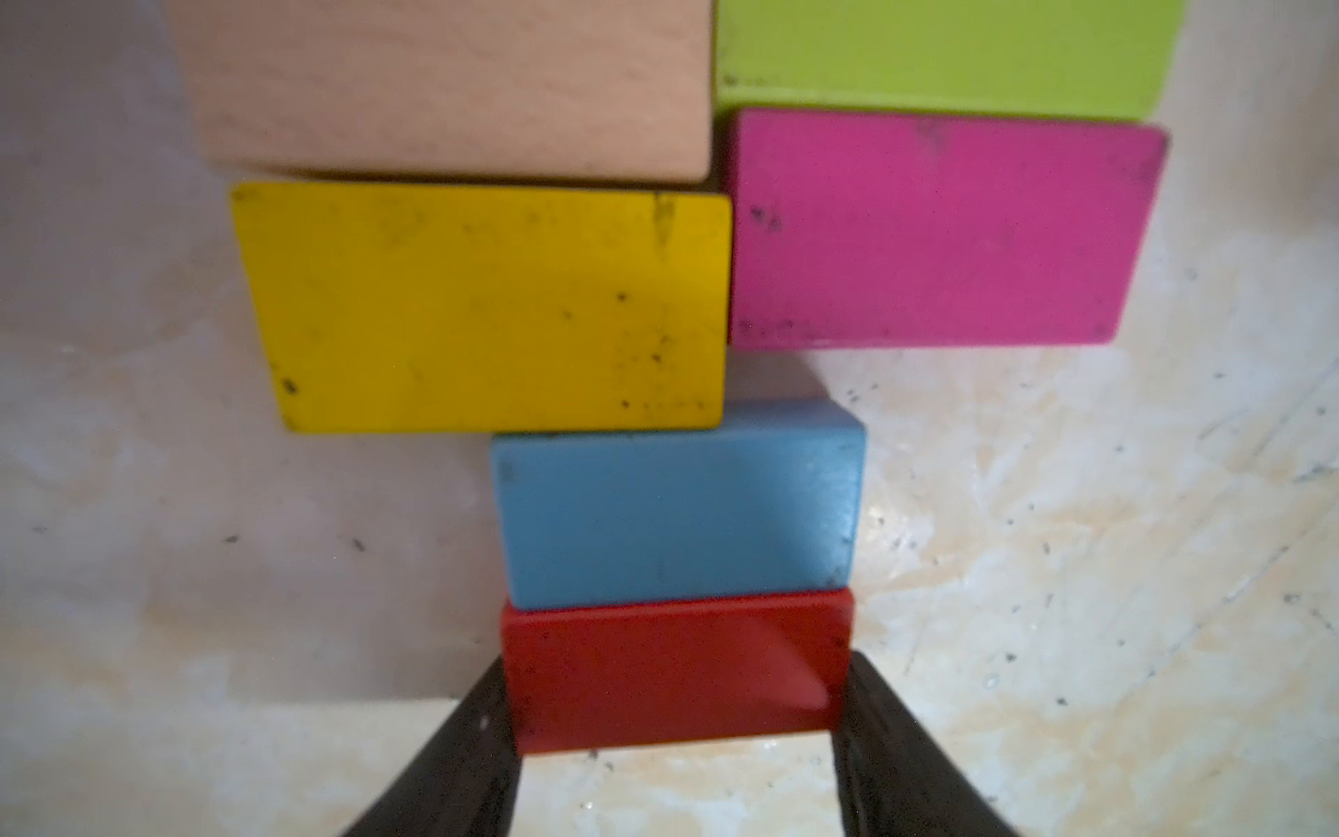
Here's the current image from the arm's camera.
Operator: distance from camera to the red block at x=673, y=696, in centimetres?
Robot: 8.3 cm, roughly.
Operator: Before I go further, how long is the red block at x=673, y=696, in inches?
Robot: I'd guess 2.4 in.
